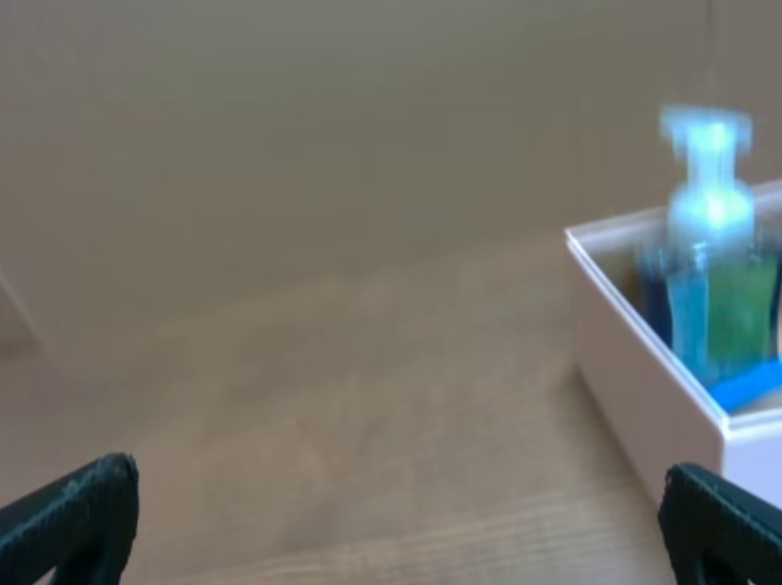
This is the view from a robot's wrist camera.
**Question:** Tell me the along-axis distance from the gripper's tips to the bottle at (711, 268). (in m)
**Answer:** 0.195

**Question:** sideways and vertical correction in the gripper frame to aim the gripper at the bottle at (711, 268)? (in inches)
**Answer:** right: 6.6, down: 1.7

